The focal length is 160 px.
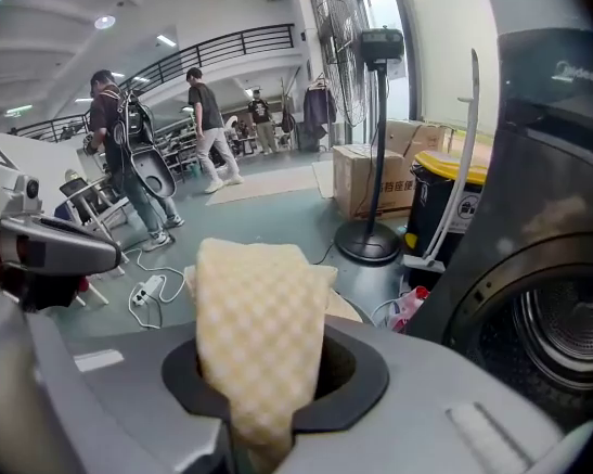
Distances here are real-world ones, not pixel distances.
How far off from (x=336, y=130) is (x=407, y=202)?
268.3 centimetres

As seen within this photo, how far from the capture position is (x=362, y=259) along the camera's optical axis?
0.86 m

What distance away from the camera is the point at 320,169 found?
2.21 m

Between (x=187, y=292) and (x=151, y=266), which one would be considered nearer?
(x=187, y=292)

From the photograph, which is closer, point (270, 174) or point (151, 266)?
point (151, 266)

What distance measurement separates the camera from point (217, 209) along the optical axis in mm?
1586

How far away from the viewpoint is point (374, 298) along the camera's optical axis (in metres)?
0.70

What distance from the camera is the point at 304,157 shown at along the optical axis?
2.95 meters

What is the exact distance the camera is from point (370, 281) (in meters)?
0.77

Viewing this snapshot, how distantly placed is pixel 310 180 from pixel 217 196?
46.82 inches

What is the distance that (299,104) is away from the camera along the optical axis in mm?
3555

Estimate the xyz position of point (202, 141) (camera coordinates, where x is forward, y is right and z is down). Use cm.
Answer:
(171.8, -119.7, -124.1)

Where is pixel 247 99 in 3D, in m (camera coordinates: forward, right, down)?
(3.826, -1.361, -4.097)

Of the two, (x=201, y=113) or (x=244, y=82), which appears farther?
(x=244, y=82)

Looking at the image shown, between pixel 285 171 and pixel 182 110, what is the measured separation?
450.7 cm

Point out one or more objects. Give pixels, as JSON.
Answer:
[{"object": "waffle-textured cloth", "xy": [258, 316]}]

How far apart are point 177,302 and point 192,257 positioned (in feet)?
1.21

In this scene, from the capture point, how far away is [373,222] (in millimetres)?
916
